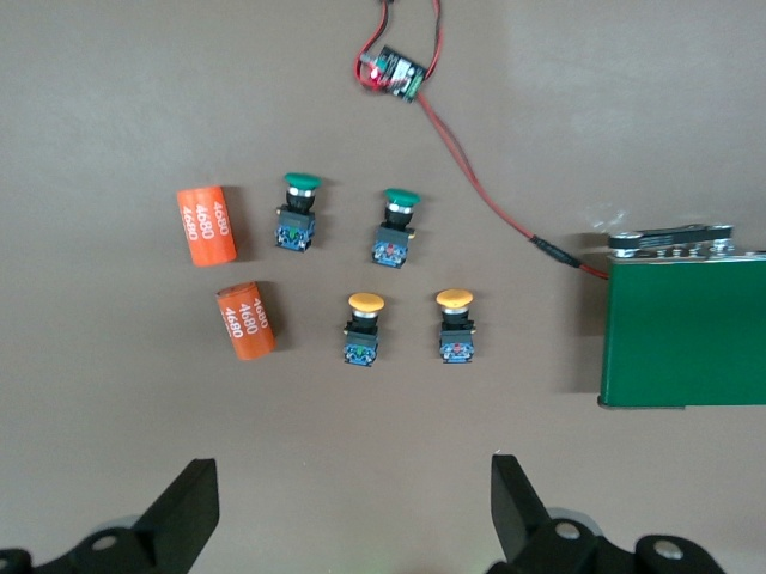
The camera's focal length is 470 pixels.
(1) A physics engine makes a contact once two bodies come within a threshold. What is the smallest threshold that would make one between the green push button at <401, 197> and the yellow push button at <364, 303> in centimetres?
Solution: 10.5
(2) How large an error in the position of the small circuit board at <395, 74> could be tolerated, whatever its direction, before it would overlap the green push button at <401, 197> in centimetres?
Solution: 8.5
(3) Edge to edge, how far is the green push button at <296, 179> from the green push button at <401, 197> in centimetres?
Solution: 6.7
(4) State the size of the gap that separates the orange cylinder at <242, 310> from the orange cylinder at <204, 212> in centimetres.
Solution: 2.8
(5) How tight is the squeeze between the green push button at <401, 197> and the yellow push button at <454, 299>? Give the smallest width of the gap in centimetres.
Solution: 10.0
